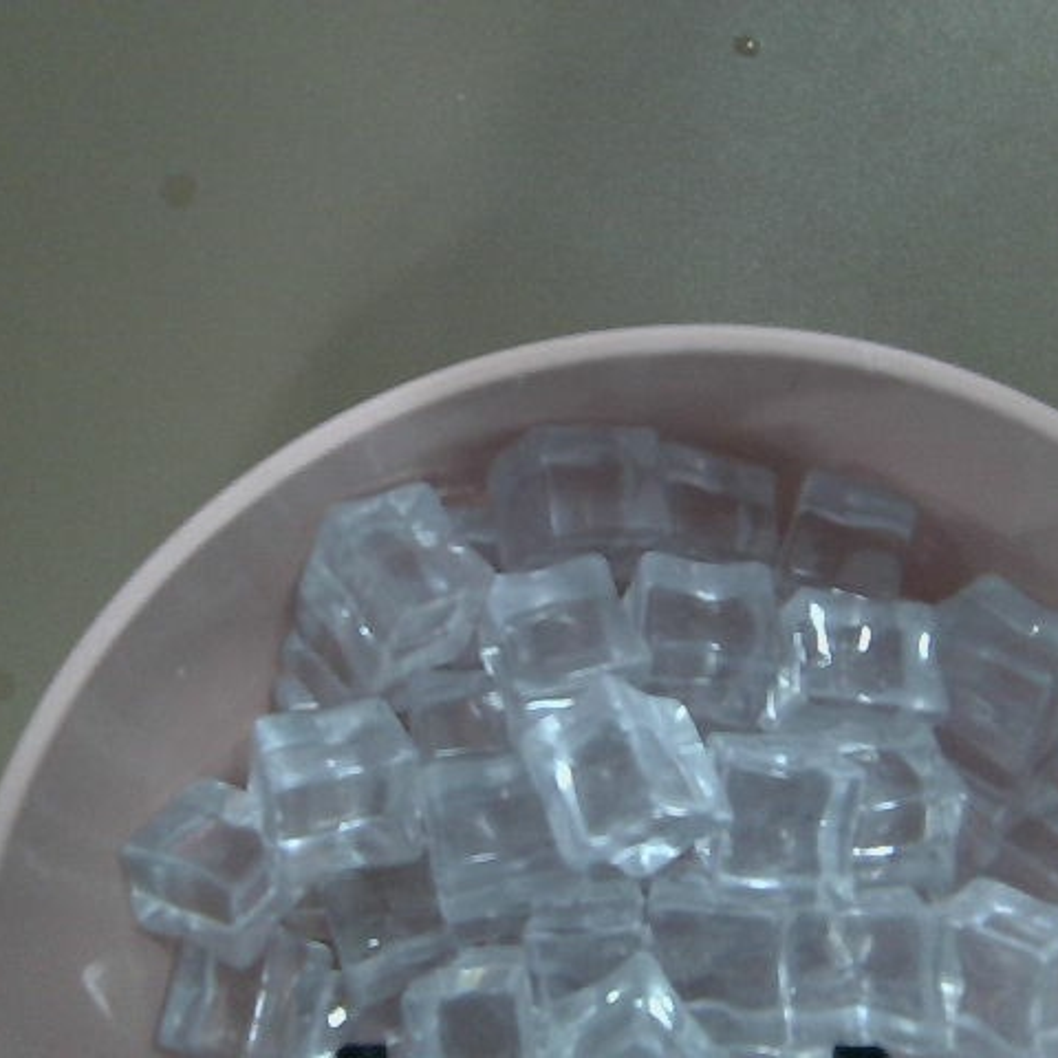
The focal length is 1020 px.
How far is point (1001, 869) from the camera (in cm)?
17.9
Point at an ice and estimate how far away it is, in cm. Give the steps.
Pixel: (618, 761)
Edge pixels: (582, 691), (662, 865)
Span in the image = sqrt((662 - 582)^2 + (865 - 691)^2) = 192 px
Real span: about 3.1 cm
Depth = focal length * real span / span in the image = 1020 * 3.1 / 192 = 16.5 cm
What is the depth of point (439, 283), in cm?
22.7
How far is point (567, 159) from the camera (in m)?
0.226
